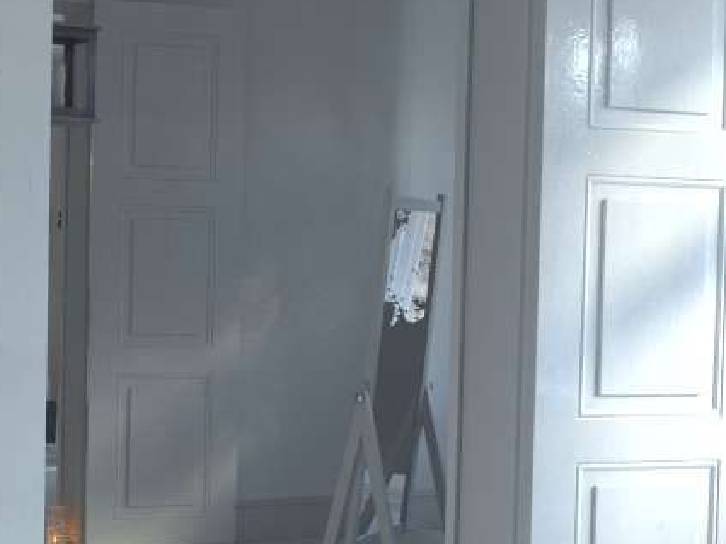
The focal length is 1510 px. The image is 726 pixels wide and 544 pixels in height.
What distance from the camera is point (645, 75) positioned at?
3.86 metres

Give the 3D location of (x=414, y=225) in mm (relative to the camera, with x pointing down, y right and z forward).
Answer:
(-145, 163, 4839)

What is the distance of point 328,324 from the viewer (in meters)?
7.01

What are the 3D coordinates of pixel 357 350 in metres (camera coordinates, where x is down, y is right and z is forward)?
(0.37, -0.03, 7.10)

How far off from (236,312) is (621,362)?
2978 millimetres

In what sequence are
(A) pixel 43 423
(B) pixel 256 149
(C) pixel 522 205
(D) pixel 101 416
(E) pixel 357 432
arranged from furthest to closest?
(B) pixel 256 149 > (D) pixel 101 416 > (E) pixel 357 432 > (C) pixel 522 205 > (A) pixel 43 423

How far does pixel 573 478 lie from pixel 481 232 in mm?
673

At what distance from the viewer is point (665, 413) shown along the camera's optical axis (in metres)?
3.90

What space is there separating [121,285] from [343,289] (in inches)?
45.4

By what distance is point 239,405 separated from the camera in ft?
22.2

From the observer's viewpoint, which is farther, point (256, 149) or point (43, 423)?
point (256, 149)

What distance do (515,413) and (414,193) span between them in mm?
3512

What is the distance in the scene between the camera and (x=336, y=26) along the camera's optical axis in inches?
276

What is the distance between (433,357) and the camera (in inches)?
288

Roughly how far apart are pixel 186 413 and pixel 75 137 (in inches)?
50.7

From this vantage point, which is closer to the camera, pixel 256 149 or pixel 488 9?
pixel 488 9

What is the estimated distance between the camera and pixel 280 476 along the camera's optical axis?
6.90 metres

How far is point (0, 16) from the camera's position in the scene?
9.90 ft

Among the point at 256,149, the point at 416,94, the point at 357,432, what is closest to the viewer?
the point at 357,432

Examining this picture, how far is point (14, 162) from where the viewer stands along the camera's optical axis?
120 inches

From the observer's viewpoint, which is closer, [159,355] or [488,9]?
[488,9]

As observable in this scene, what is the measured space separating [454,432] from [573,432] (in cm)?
38

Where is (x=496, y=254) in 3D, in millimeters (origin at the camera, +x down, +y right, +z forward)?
(-43, 340, 3901)
